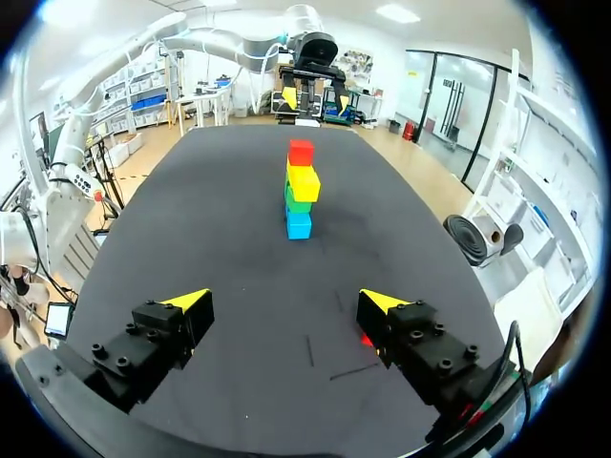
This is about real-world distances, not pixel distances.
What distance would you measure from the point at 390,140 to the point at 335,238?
397.8cm

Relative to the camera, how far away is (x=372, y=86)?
3.701 meters

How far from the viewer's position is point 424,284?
24.6cm

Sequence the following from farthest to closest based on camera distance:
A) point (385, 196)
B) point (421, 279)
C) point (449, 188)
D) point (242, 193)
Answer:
point (449, 188), point (385, 196), point (242, 193), point (421, 279)

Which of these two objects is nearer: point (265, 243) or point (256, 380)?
point (256, 380)

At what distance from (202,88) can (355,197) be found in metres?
2.543

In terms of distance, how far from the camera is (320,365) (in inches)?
6.55

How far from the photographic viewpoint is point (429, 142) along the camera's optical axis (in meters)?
3.382

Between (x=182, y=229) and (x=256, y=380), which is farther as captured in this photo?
(x=182, y=229)

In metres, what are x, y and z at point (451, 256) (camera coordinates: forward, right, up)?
(0.292, 0.302, -0.065)

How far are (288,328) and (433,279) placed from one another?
237mm

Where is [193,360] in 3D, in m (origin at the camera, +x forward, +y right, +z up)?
(0.154, -0.102, -0.143)

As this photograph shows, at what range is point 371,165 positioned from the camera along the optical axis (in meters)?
0.528

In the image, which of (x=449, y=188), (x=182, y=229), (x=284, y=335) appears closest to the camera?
(x=284, y=335)

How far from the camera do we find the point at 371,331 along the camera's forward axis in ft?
0.264

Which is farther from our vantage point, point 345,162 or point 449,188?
point 449,188

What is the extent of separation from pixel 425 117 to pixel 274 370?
499.5cm

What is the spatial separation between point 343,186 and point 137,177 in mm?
2326

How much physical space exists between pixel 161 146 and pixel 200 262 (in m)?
3.058

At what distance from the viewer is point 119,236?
258 mm

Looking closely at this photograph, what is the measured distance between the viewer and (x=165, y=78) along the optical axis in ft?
8.793

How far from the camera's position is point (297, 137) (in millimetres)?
630

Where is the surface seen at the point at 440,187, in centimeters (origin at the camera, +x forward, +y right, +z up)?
(223.0, 207.0, 48.0)
